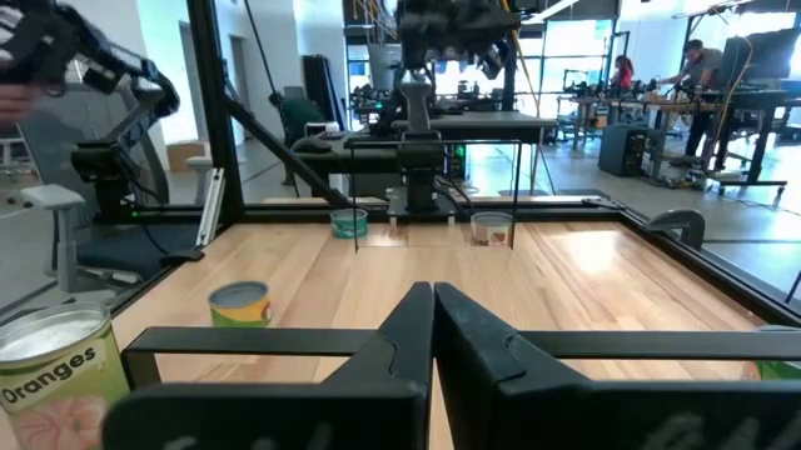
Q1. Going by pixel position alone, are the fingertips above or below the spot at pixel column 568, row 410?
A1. above

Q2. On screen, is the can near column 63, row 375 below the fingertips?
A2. yes

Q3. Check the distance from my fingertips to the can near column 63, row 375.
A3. 26.8 centimeters

